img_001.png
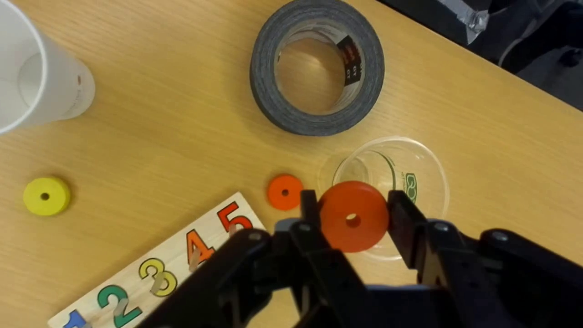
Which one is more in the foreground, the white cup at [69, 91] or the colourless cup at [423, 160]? The white cup.
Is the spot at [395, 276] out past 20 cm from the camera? Yes.
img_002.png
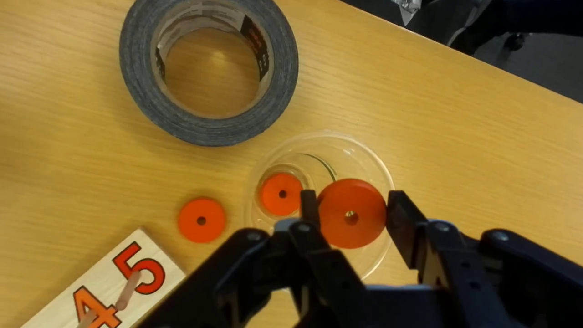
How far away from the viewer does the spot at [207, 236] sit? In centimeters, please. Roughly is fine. 27 cm.
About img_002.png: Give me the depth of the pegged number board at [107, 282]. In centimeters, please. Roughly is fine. 25 cm.
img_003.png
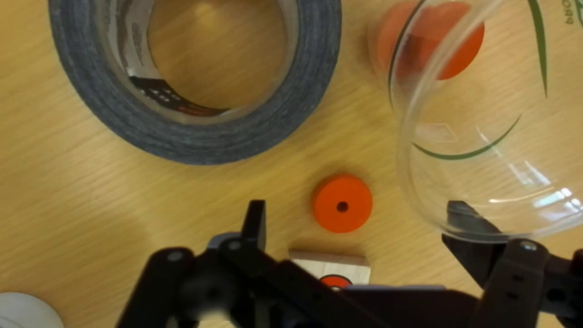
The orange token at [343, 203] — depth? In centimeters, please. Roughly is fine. 21 cm.
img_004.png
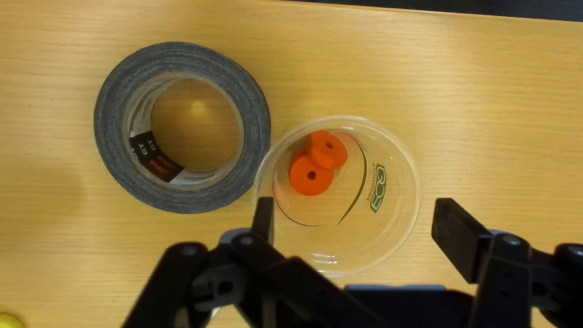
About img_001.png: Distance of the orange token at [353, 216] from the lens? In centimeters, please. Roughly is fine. 17 cm.
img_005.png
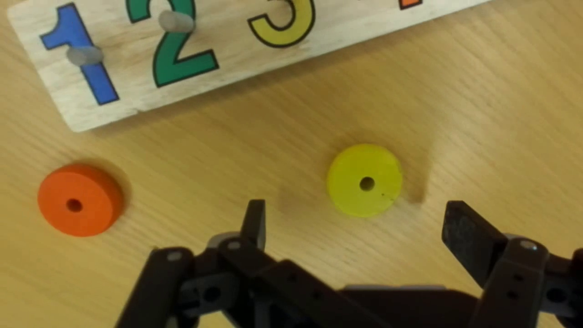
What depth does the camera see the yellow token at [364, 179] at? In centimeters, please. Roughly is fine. 16 cm.
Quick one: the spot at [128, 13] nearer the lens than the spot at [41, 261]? Yes.
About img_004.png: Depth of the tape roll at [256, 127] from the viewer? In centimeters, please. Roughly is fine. 23 cm.
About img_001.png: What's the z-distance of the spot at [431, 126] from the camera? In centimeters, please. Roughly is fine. 37 cm.
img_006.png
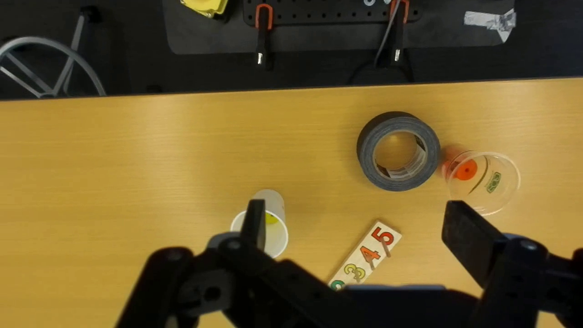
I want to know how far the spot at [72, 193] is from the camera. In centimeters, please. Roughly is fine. 64 cm.
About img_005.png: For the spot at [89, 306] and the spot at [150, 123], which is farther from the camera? The spot at [89, 306].
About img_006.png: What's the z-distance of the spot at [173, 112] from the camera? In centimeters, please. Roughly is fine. 57 cm.
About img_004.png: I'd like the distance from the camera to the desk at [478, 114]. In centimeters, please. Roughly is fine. 29 cm.
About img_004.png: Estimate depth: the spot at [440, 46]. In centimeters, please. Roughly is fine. 27 cm.
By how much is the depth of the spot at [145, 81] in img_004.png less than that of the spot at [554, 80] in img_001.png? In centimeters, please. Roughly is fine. 133 cm.
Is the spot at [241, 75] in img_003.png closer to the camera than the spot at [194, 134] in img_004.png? Yes.
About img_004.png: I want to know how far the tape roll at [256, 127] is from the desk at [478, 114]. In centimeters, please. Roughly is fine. 20 cm.
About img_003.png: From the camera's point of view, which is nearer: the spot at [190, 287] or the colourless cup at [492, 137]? The spot at [190, 287].
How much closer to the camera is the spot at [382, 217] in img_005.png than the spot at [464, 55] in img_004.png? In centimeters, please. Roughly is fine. 10 cm.
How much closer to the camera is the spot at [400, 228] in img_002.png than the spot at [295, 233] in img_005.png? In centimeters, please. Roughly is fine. 3 cm.
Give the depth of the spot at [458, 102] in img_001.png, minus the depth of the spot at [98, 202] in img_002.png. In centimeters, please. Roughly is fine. 11 cm.
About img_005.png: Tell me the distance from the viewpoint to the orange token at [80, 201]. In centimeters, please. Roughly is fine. 16 cm.
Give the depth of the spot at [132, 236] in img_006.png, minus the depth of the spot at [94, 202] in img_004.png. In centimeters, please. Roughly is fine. 37 cm.
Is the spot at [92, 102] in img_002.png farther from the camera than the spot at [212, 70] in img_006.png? No.
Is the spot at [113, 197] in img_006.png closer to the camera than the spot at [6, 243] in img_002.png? No.
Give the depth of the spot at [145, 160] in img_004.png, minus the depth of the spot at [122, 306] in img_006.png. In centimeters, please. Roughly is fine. -48 cm.
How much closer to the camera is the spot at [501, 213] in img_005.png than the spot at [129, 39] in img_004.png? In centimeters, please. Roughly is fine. 8 cm.
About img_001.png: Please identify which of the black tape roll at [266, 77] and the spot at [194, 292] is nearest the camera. The spot at [194, 292].
